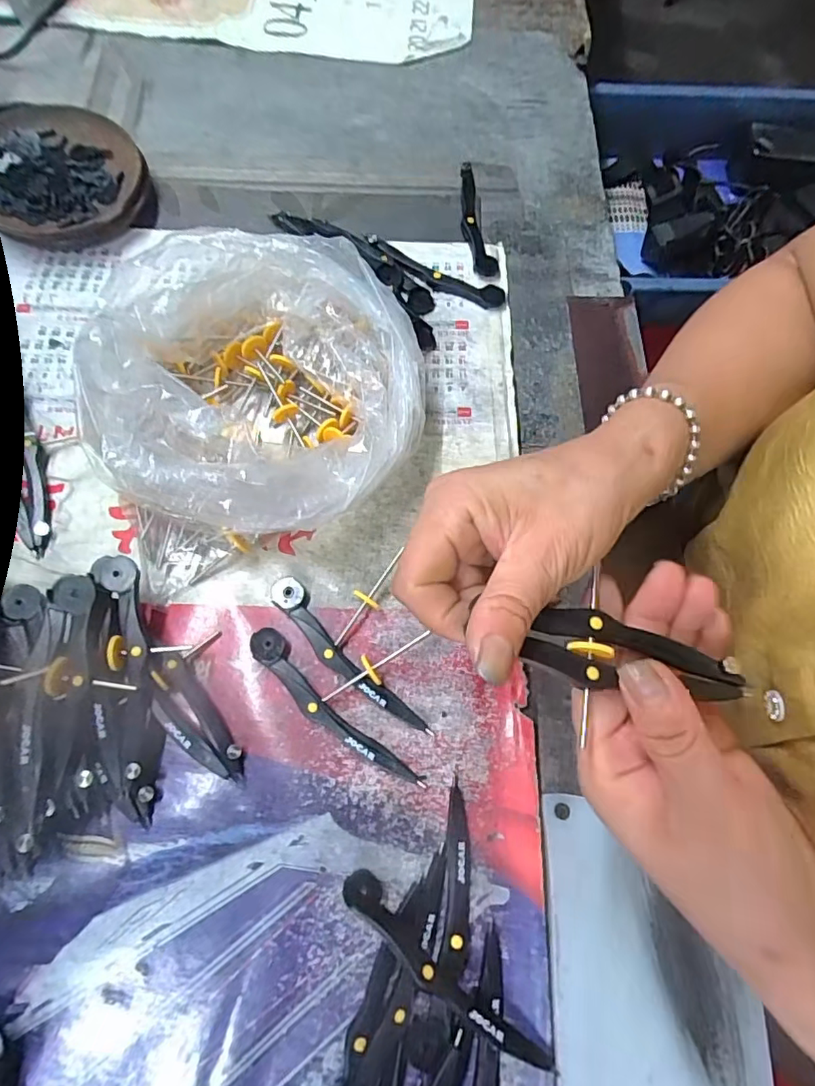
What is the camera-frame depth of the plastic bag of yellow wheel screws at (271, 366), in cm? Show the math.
Edges: (74, 383), (425, 383)
Physical size across the line of sight ≈ 19.9 cm
Apparent size = 425 − 74 = 351 px
Focal length ≈ 540 px
Distance from the camera = focal length × physical size ÷ apparent size = 540 × 19.9 ÷ 351 = 30.6 cm
